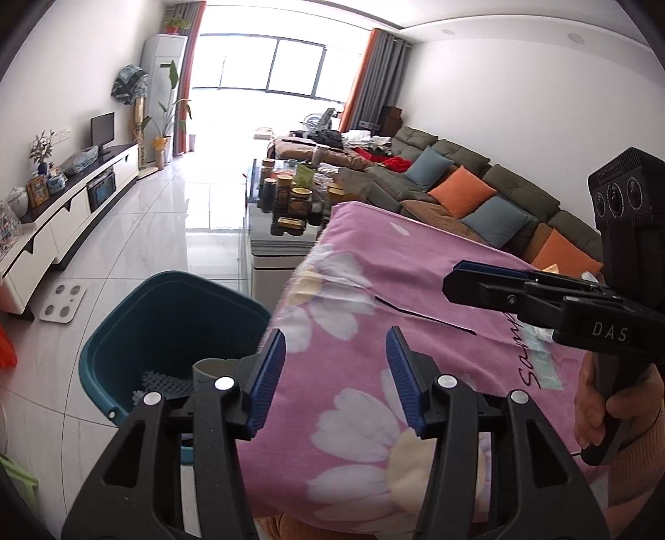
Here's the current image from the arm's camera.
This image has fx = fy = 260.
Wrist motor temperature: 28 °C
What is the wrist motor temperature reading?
28 °C
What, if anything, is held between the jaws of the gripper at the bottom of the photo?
Nothing is held between its jaws.
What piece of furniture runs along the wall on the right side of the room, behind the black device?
A sofa with cushions
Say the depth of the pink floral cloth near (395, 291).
Depth: 25.0 cm.
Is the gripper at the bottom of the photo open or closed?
Open
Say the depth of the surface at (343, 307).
About 21.4 cm.
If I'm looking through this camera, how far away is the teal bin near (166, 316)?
About 24.7 cm.
